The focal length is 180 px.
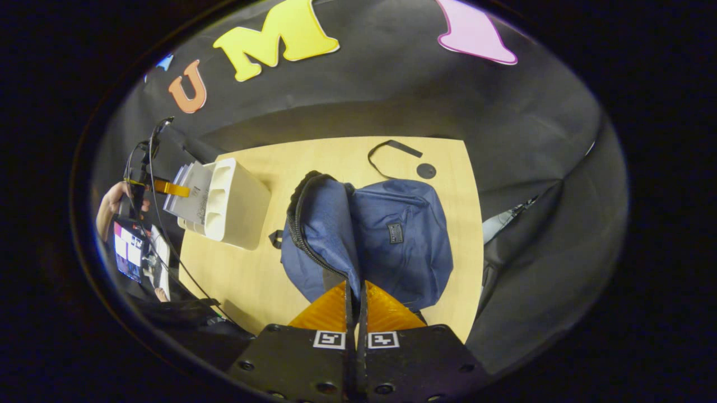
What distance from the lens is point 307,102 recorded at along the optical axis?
1.351 feet

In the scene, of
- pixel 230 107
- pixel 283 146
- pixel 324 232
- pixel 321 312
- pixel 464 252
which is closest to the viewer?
pixel 321 312

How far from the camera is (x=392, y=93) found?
0.345 metres

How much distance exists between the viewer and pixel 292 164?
0.573 meters

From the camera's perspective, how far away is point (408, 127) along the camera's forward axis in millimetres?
477

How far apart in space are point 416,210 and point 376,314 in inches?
12.84

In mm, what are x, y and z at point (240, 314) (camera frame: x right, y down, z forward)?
(-384, 395, 379)

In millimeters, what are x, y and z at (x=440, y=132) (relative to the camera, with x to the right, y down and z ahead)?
(246, -256, 470)

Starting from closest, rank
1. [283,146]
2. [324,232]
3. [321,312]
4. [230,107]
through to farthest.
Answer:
[321,312] < [324,232] < [230,107] < [283,146]

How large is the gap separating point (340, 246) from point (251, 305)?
49.2 cm

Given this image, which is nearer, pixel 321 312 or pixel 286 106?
pixel 321 312

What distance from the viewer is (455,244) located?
0.370 metres

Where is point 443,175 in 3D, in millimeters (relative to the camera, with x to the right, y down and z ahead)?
(231, -95, 449)

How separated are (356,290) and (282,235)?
39.4 centimetres

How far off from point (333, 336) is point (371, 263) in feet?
1.010

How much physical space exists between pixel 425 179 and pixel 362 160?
0.193m

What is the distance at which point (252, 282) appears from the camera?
0.419 metres

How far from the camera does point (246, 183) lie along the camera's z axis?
1.364 ft

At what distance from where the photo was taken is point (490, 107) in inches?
11.27

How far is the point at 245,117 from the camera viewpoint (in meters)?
0.474

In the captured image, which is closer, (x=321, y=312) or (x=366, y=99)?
(x=321, y=312)

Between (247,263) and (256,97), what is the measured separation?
58.5 cm
